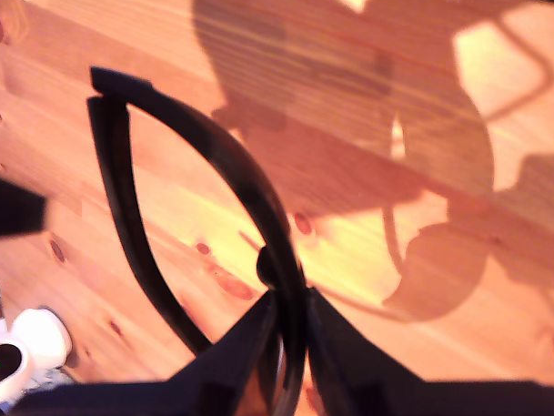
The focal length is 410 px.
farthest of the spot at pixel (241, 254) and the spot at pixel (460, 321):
The spot at pixel (241, 254)
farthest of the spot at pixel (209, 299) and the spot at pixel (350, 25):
The spot at pixel (209, 299)
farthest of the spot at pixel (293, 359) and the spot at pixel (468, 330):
The spot at pixel (468, 330)
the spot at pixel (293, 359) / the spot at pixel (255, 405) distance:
26 mm
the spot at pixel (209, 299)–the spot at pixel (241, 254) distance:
67 mm
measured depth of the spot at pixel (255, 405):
92 mm
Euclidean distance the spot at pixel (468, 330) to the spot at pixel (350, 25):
181 mm
